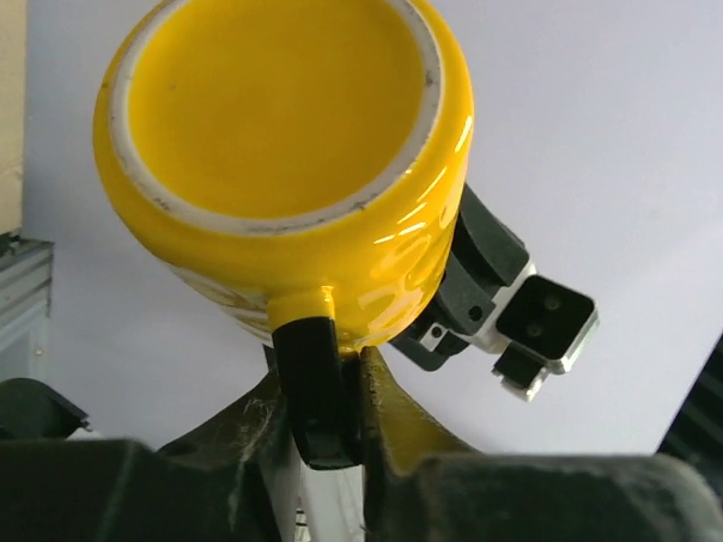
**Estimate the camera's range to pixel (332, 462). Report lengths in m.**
0.109 m

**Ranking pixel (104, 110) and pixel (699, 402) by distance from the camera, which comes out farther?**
pixel (699, 402)

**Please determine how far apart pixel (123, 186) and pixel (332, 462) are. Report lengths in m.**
0.077 m

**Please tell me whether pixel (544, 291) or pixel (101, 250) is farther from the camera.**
pixel (101, 250)

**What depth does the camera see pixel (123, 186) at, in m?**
0.097 m

